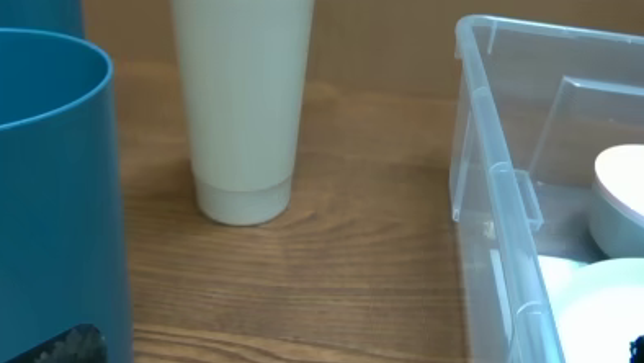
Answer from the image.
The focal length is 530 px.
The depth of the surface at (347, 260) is 0.362 meters.
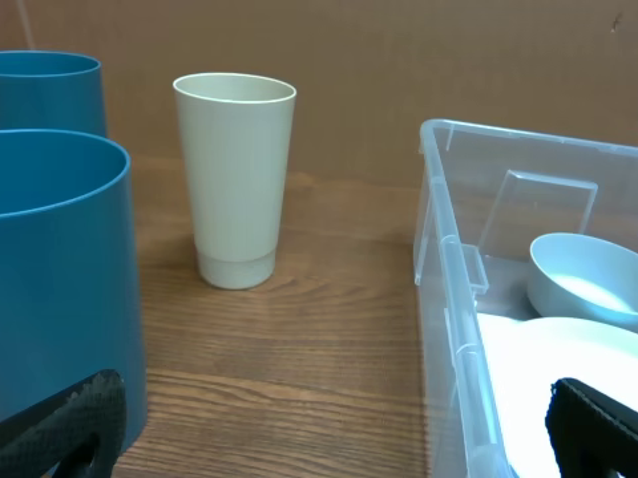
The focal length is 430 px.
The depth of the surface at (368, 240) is 0.473 meters.
